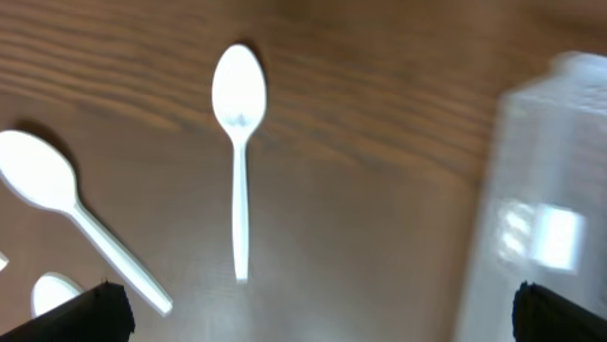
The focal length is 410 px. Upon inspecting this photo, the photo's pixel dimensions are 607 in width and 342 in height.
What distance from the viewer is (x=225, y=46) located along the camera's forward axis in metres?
0.300

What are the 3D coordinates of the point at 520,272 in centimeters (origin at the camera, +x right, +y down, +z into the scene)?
(16.9, 7.9, 31.5)

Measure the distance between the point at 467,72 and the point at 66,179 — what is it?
1.001 ft

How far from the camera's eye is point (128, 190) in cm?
30.4

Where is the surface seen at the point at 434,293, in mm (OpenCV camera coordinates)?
(102, 94, 317)

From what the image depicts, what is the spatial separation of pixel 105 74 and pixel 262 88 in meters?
0.113

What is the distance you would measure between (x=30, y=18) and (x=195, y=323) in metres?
0.250

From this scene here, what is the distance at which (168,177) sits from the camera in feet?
0.998

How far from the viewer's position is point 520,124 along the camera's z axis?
0.310m

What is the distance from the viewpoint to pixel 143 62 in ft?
0.979

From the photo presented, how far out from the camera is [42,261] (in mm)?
304

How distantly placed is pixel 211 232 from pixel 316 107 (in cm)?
12.1

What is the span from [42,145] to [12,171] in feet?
0.099

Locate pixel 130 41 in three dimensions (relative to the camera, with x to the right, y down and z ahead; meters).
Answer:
(-0.124, -0.094, 0.297)

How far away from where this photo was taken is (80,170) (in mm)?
301

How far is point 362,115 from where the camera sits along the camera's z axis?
12.06 inches

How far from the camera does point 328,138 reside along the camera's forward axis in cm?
30.6

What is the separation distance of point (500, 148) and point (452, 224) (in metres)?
0.069
